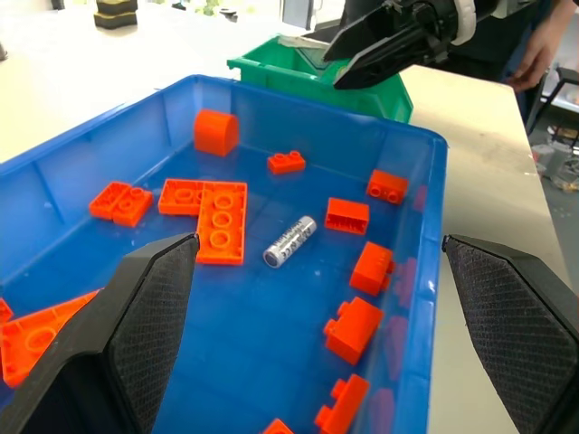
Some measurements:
Which one is more distant from the lens: the surface at 5,229 or the surface at 148,151?
1: the surface at 5,229 2: the surface at 148,151
=> 2
So which is further, the surface at 36,286 or the surface at 390,51?
1: the surface at 390,51 2: the surface at 36,286
=> 1
Give me the depth of the surface at 294,245.
1: 16.4 inches 2: 9.1 inches
=> 2
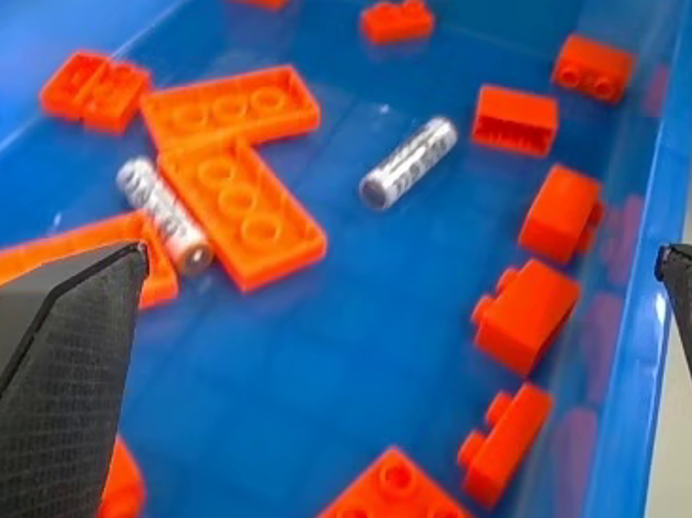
Which one is more distant from the lens: the surface at 314,63 or the surface at 210,184?
1: the surface at 314,63 2: the surface at 210,184
=> 1
So which is further, the surface at 121,239 or the surface at 433,67?
1: the surface at 121,239 2: the surface at 433,67
=> 2
Give me the depth of the surface at 551,414.
1: 11.4 inches 2: 7.8 inches 3: 5.3 inches
=> 2
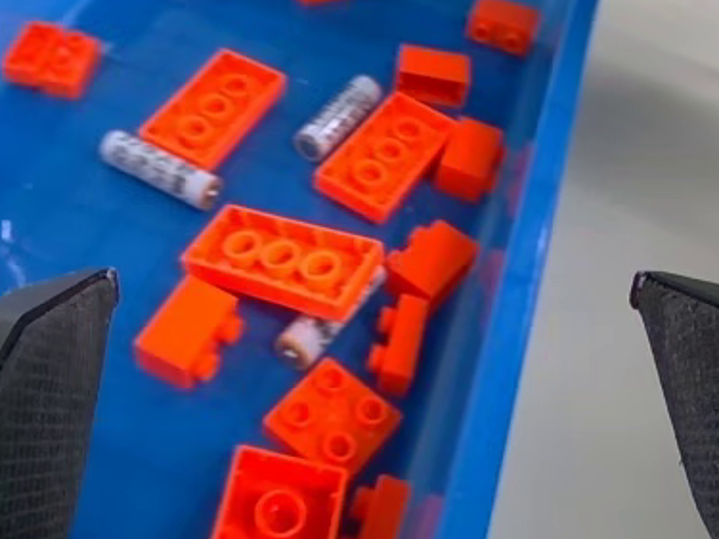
Which one is more distant from the lens: the surface at 228,396 or the surface at 190,140?
1: the surface at 190,140 2: the surface at 228,396
=> 1
So which is further, the surface at 33,75 or the surface at 364,356?
1: the surface at 364,356 2: the surface at 33,75
=> 2
Give me the depth of the surface at 387,79.
1: 6.0 inches 2: 12.9 inches
=> 2
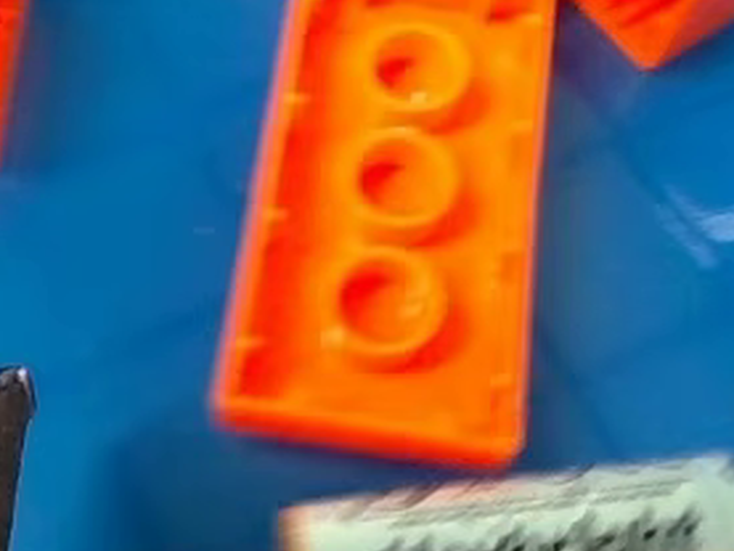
Which one is more distant from the lens: the surface at 367,173 or the surface at 380,499?
1: the surface at 380,499 2: the surface at 367,173
=> 2
Give me the depth of the surface at 300,141.
1: 10.1 inches 2: 5.0 inches
=> 2
